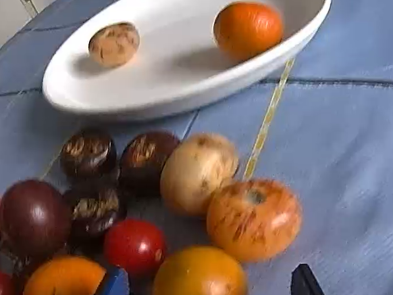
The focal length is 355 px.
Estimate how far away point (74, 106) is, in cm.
22.3
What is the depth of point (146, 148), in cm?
19.7
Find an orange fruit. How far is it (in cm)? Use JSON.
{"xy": [200, 291], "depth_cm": 12.6}
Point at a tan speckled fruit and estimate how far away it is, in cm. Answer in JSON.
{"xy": [114, 45], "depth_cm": 28.0}
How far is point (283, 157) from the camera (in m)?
0.193
